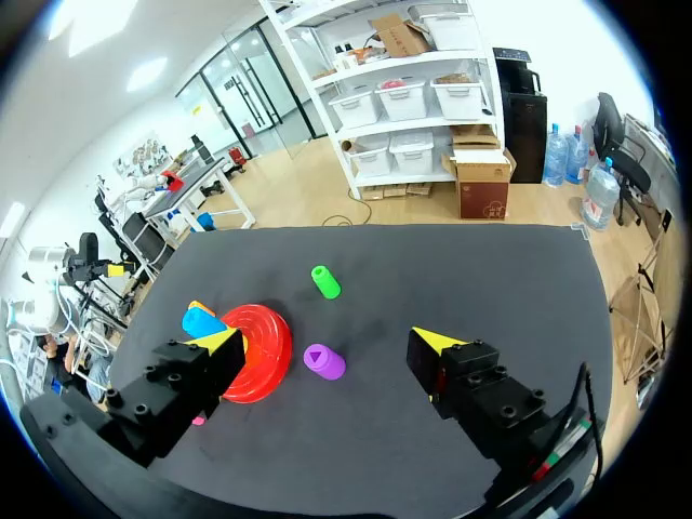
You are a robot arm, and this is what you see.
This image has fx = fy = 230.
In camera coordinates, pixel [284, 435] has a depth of 8.8 in.
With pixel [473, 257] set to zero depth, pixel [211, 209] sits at 110.9 in.
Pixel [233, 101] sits 137.7 in from the camera.
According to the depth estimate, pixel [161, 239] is 70.2 in from the camera.
